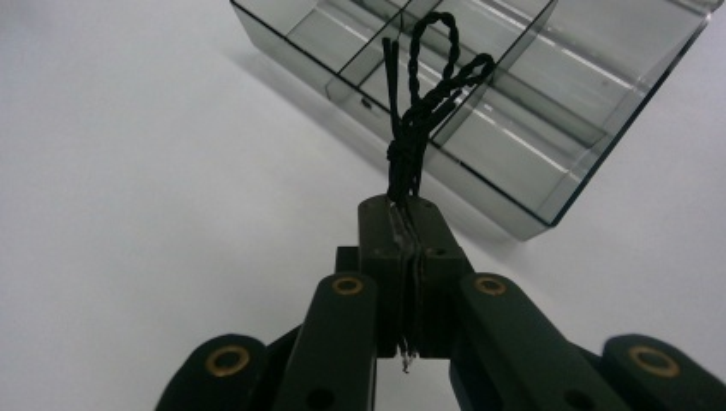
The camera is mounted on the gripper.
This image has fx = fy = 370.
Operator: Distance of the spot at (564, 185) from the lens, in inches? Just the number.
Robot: 7.2
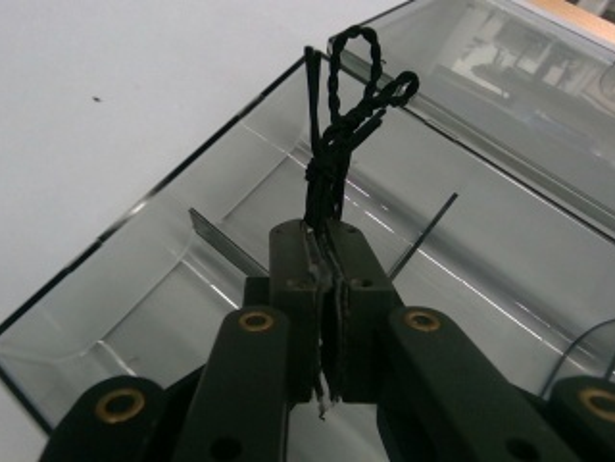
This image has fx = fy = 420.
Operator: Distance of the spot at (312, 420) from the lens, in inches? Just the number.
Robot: 5.0
